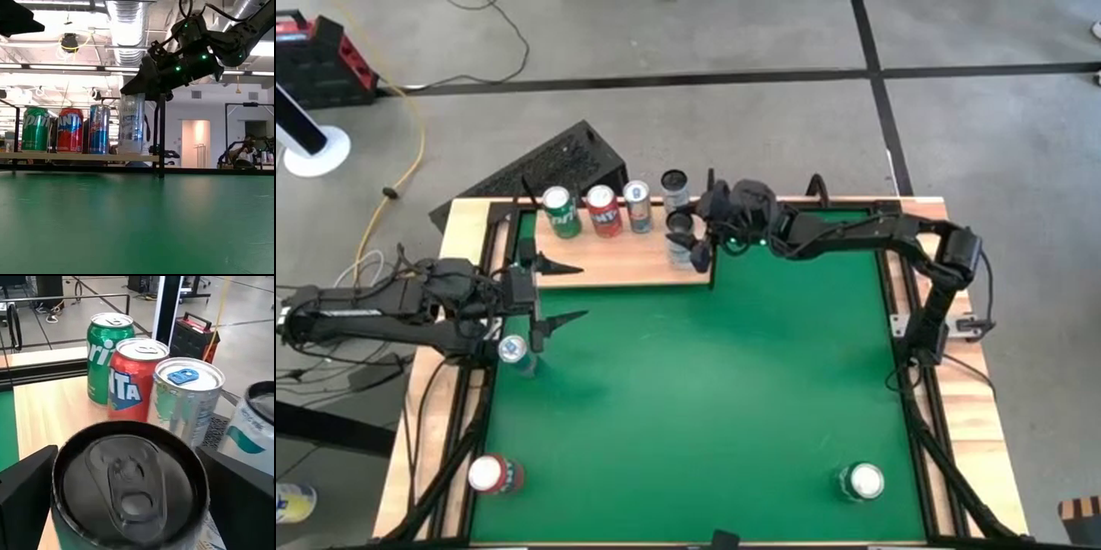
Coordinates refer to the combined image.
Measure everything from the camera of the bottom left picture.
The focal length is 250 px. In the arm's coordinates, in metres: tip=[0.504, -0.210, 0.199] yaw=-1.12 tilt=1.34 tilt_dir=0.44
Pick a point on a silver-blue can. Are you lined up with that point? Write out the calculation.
Silver-blue can: at (186, 397)
Spot straight below the gripper: (128, 456)
Offset right in the image ≈ 0.048 m
Offset up in the image ≈ 0.074 m
Image right, in the arm's axes = (cos(yaw), sin(yaw)) = (cos(-1.12), sin(-1.12)) = (0.436, -0.900)
Image up, in the arm's axes = (-sin(yaw), cos(yaw)) = (0.900, 0.436)
Move = offset right × image right + offset up × image up = 0.048 × (0.436, -0.900) + 0.074 × (0.900, 0.436) = (0.088, -0.011) m
New position = tip + move = (0.504, -0.210) + (0.088, -0.011) = (0.592, -0.221) m
Length of the move = √(0.088² + (-0.011)²) = 0.089 m
Lined up (within 0.02 m)? 0.089 ≥ 0.02, so no
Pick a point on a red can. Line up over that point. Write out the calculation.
Red can: at (136, 379)
Spot straight below the gripper: (128, 456)
Offset right in the image ≈ 0.021 m
Offset up in the image ≈ 0.138 m
Image right, in the arm's axes = (cos(yaw), sin(yaw)) = (cos(-1.12), sin(-1.12)) = (0.436, -0.900)
Image up, in the arm's axes = (-sin(yaw), cos(yaw)) = (0.900, 0.436)
Move = offset right × image right + offset up × image up = 0.021 × (0.436, -0.900) + 0.138 × (0.900, 0.436) = (0.133, 0.041) m
New position = tip + move = (0.504, -0.210) + (0.133, 0.041) = (0.637, -0.169) m
Length of the move = √(0.133² + 0.041²) = 0.139 m
Lined up before moving (within 0.02 m)? 0.139 ≥ 0.02, so no
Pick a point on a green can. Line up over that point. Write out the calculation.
Green can: at (106, 348)
Spot straight below the gripper: (128, 456)
Offset right in the image ≈ -0.008 m
Offset up in the image ≈ 0.222 m
Image right, in the arm's axes = (cos(yaw), sin(yaw)) = (cos(-1.12), sin(-1.12)) = (0.436, -0.900)
Image up, in the arm's axes = (-sin(yaw), cos(yaw)) = (0.900, 0.436)
Move = offset right × image right + offset up × image up = -0.008 × (0.436, -0.900) + 0.222 × (0.900, 0.436) = (0.196, 0.104) m
New position = tip + move = (0.504, -0.210) + (0.196, 0.104) = (0.700, -0.106) m
Length of the move = √(0.196² + 0.104²) = 0.222 m
Lined up before moving (within 0.02 m)? 0.222 ≥ 0.02, so no
